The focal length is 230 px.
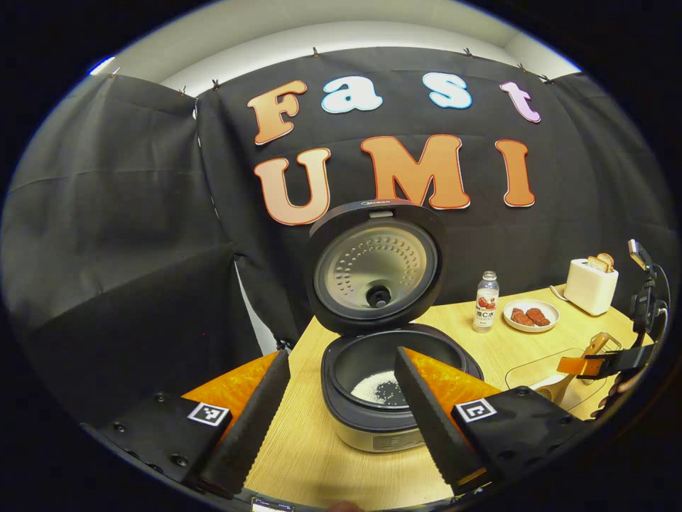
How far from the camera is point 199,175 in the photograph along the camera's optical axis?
0.800m

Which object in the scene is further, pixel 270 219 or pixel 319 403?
pixel 270 219

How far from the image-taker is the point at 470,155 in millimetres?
616

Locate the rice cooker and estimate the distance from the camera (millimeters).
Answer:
(376, 398), 303 millimeters

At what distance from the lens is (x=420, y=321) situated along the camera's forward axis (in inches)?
25.85

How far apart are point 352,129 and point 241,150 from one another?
0.478 metres

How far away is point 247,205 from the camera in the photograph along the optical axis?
88.0 cm

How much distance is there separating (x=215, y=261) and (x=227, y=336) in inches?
14.19

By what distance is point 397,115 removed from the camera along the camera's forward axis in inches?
25.13

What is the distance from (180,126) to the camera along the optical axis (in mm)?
678

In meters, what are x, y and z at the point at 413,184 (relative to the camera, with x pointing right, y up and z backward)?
(0.238, 0.267, -0.688)

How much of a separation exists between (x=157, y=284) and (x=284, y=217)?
1.753 ft

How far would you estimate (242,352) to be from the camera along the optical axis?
878 mm

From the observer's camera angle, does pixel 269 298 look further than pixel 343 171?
Yes

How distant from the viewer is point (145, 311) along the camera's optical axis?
1.536 feet

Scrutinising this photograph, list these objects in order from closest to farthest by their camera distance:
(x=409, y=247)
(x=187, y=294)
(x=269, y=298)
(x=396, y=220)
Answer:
(x=396, y=220) → (x=409, y=247) → (x=187, y=294) → (x=269, y=298)

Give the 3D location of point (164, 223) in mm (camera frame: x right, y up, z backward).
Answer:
(-604, 130, -601)

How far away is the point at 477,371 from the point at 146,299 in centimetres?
80.4
